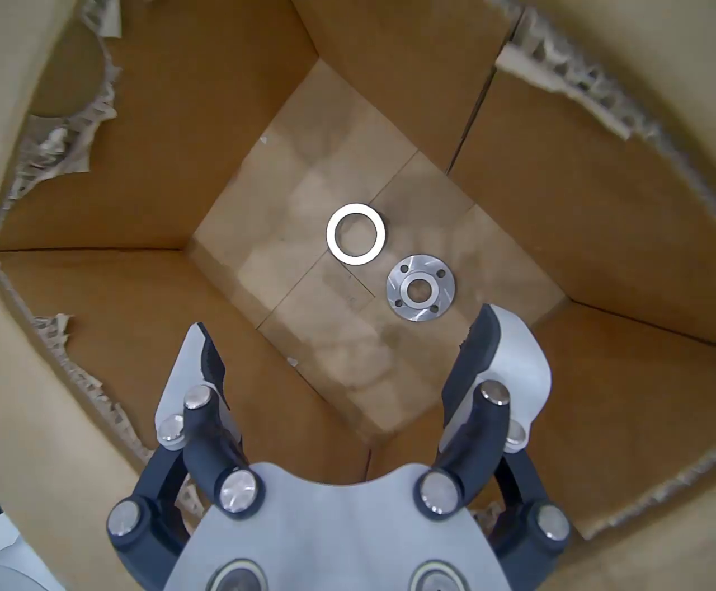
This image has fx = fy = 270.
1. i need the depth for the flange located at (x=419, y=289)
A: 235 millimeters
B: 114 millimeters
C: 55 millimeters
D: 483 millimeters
A
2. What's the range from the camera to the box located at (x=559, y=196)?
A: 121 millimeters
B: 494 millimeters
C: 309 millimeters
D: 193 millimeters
A
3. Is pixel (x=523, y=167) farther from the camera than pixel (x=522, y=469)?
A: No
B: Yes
B
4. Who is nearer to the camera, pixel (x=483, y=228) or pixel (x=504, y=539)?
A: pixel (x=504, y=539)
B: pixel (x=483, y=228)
A
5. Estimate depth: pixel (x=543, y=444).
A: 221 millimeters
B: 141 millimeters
B
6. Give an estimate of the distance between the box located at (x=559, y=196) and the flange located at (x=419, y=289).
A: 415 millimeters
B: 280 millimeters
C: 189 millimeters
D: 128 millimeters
D
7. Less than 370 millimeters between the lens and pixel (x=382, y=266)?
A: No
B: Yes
B
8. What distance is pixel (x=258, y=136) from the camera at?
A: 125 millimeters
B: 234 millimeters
B
